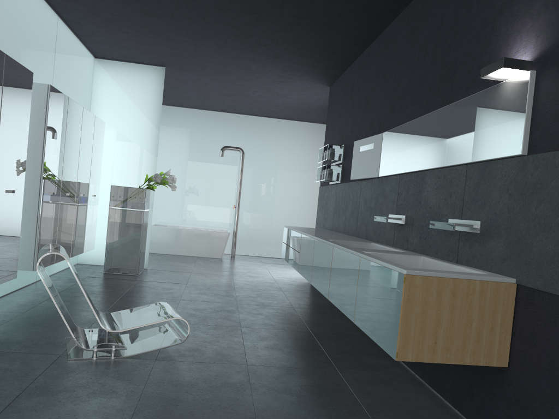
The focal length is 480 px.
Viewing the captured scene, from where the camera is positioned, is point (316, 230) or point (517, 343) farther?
point (316, 230)

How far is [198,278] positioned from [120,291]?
76.2 inches

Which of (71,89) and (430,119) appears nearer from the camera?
(430,119)

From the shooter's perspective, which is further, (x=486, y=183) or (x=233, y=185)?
(x=233, y=185)

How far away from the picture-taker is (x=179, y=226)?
1179cm

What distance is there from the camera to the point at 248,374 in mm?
3967

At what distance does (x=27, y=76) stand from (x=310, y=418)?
437 centimetres

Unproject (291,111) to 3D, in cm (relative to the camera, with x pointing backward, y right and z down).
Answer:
(-1201, 30, -269)

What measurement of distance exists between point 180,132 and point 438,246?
9.87 meters

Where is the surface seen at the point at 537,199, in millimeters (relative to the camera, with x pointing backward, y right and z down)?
(-2884, 1537, -123)

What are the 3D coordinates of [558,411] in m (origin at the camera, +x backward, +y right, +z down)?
(-2.59, 1.49, 1.02)

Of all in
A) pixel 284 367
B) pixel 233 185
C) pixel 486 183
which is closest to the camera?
pixel 486 183

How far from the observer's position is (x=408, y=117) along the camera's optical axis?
16.8ft

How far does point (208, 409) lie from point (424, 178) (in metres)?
2.78

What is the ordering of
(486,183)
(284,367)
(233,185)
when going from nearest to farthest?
(486,183) < (284,367) < (233,185)

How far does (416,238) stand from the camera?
4574mm

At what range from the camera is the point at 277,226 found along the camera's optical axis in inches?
519

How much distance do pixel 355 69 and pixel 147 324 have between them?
5.20m

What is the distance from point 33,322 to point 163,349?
59.0 inches

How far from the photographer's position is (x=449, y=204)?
3.99m

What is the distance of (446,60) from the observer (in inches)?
171

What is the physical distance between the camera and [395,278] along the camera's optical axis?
3.06 meters

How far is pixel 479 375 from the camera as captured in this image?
11.0 feet
